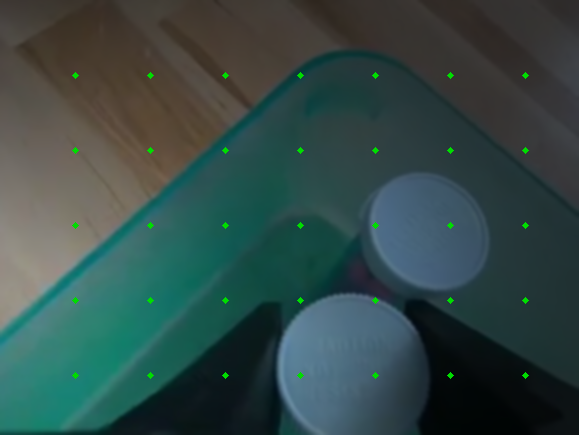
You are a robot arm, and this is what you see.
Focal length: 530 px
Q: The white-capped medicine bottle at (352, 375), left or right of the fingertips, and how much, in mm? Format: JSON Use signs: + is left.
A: {"left_mm": 2}
